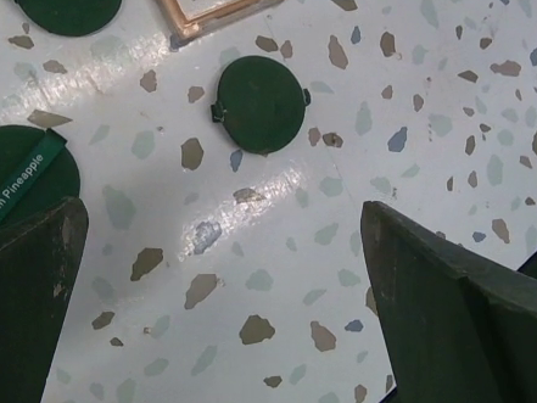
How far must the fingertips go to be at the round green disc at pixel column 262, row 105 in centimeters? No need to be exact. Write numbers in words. eleven centimetres
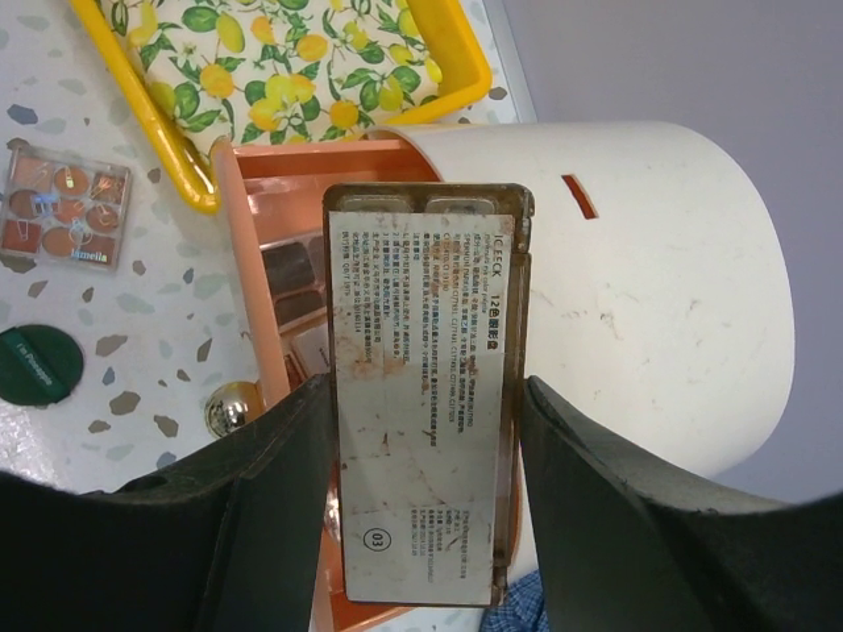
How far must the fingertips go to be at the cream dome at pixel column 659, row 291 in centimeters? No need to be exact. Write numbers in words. eleven centimetres
